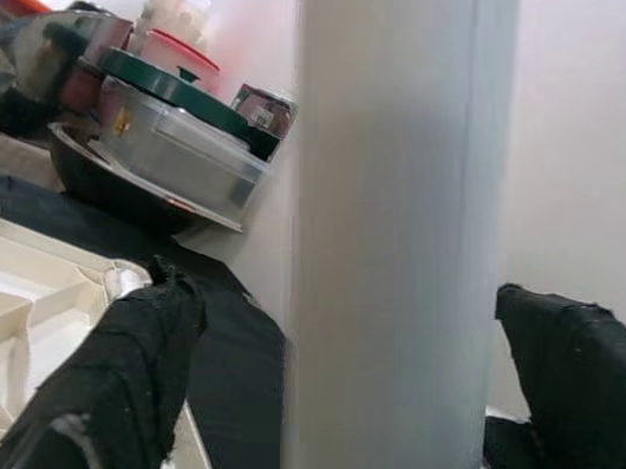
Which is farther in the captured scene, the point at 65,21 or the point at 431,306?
the point at 65,21

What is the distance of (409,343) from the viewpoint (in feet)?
0.236

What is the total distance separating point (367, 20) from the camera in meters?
0.070

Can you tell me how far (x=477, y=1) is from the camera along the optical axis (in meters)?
0.067

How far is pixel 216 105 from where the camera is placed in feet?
3.089

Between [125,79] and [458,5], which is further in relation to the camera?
[125,79]

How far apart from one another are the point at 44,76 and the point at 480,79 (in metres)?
1.237

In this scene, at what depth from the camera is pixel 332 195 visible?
7.4 centimetres

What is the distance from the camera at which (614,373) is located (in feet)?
0.227

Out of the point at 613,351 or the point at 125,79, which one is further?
the point at 125,79

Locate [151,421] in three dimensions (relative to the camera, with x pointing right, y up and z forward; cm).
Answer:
(-2.4, -2.8, 7.1)

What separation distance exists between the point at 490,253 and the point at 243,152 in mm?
893

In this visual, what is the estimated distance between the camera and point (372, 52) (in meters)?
0.069

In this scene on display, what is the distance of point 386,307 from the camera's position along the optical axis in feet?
0.234

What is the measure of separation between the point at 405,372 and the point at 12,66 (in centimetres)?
121.1

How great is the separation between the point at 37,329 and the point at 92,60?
923mm

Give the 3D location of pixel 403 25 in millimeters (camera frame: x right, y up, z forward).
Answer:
(13, 29, 68)

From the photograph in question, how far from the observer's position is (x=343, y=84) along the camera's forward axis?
73 mm

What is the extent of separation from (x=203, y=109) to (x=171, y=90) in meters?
0.066

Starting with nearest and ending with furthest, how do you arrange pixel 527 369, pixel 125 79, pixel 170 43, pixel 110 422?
1. pixel 110 422
2. pixel 527 369
3. pixel 125 79
4. pixel 170 43

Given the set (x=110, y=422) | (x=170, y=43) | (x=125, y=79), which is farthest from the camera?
(x=170, y=43)

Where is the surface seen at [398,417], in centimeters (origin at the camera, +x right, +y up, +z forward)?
(1.3, -2.8, 7.2)
